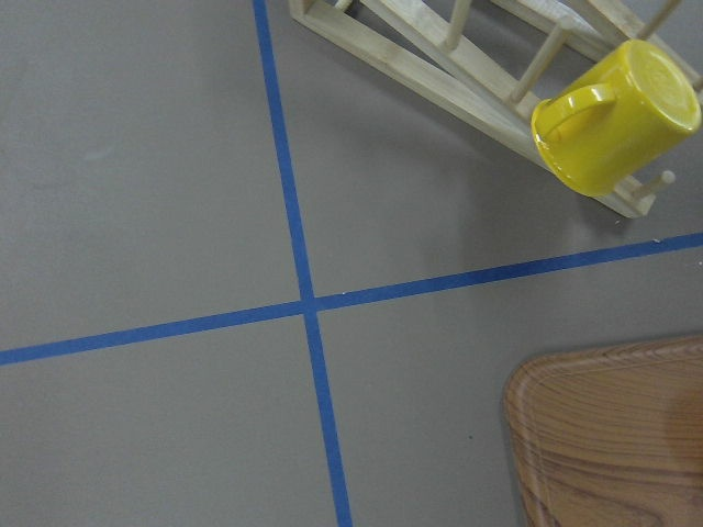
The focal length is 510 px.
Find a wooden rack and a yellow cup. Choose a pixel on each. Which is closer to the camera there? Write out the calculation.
Wooden rack: pixel (439, 77), depth ≈ 39.2 cm
Yellow cup: pixel (615, 116), depth ≈ 29.6 cm
Depths: 29.6 < 39.2
Closer to the camera: yellow cup
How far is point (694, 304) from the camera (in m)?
0.368
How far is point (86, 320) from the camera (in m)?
0.381
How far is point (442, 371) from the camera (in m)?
0.365
